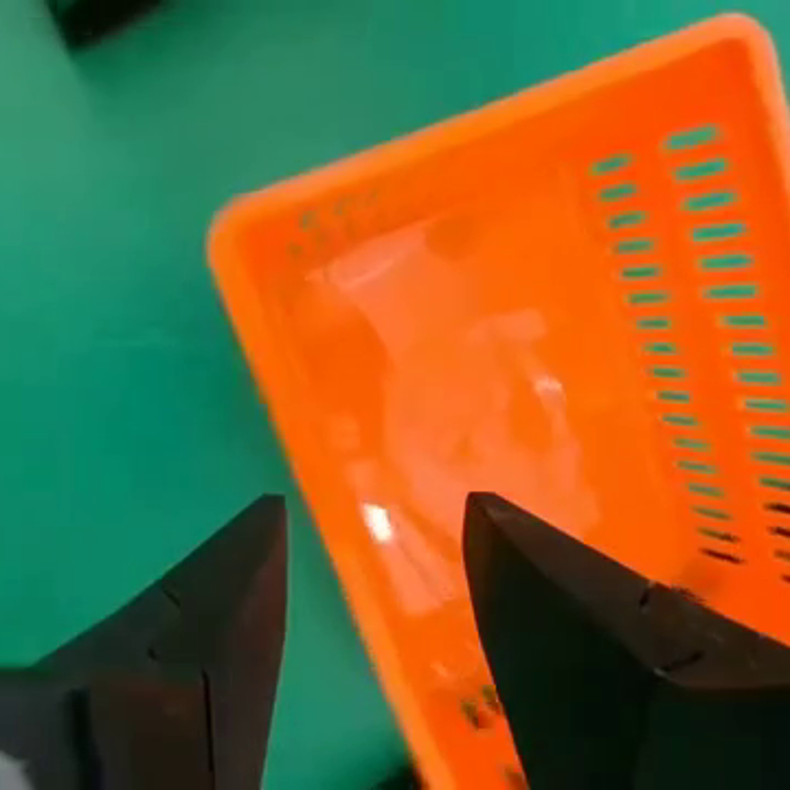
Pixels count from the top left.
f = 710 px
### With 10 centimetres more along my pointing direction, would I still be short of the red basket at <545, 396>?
no

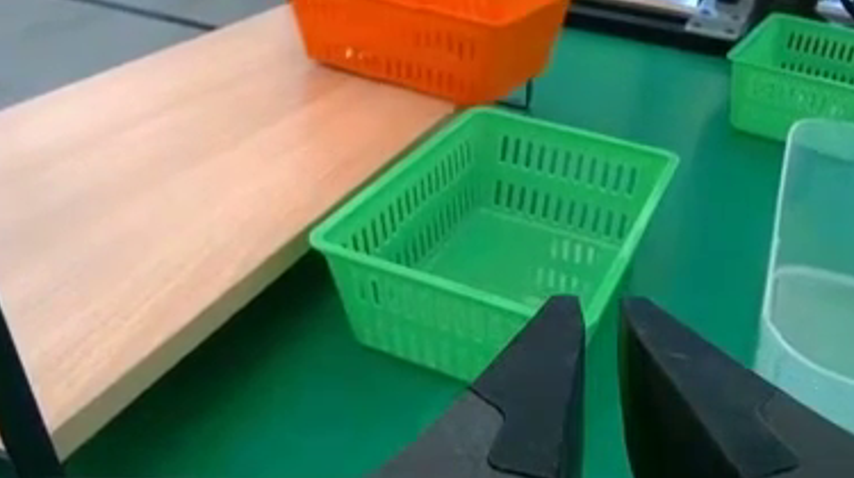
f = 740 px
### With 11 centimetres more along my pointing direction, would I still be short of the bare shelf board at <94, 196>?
yes

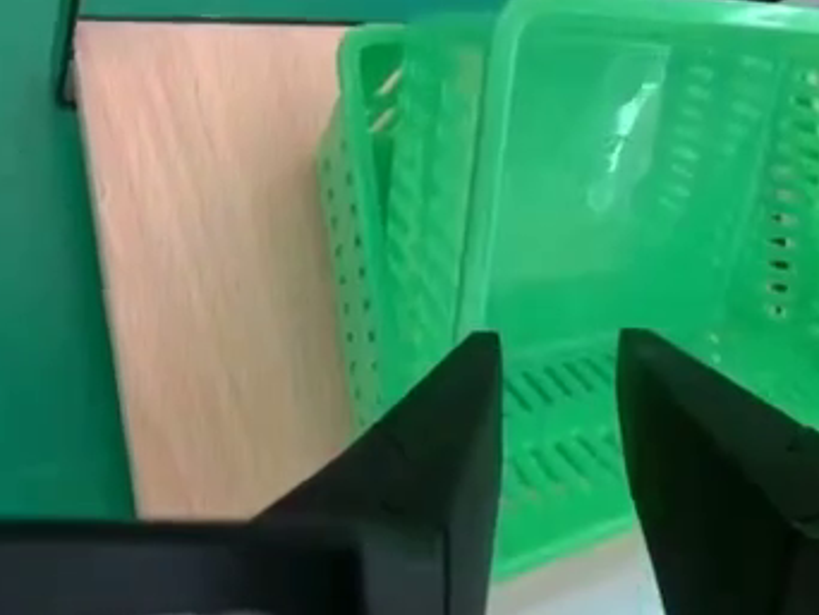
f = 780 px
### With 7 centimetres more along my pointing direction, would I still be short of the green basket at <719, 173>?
yes

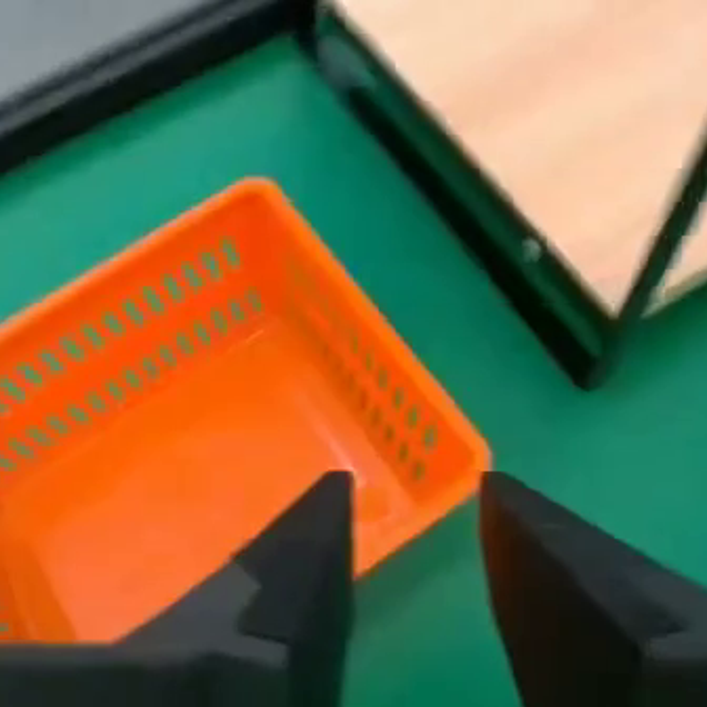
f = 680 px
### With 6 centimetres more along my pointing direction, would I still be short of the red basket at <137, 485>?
yes

